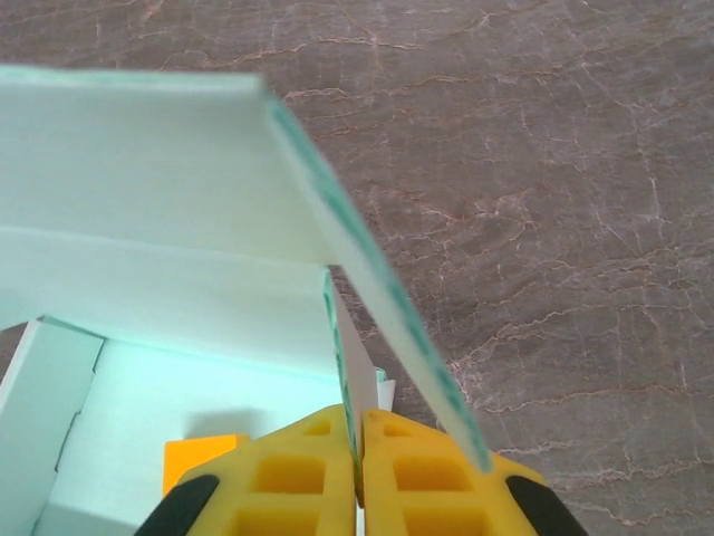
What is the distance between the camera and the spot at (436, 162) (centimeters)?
23.4cm
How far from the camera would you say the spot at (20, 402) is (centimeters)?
18.0cm
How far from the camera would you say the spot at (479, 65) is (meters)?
0.252m
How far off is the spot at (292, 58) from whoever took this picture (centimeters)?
27.3cm
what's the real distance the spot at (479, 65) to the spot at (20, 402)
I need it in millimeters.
282mm
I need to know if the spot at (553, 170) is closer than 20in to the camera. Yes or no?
yes
